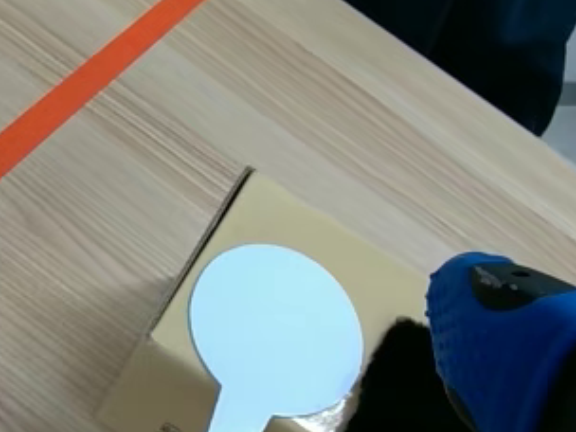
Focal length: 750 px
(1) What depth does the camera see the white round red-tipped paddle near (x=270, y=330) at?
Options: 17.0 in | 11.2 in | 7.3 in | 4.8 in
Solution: 11.2 in
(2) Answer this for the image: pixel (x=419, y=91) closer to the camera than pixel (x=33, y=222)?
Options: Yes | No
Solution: No
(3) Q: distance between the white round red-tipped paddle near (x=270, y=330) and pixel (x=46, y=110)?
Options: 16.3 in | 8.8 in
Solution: 8.8 in
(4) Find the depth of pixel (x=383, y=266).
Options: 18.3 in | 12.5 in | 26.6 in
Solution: 12.5 in
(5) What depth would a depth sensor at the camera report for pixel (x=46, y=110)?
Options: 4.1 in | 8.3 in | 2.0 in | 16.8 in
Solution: 16.8 in
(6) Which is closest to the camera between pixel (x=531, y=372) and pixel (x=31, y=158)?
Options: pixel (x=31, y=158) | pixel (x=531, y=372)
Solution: pixel (x=531, y=372)
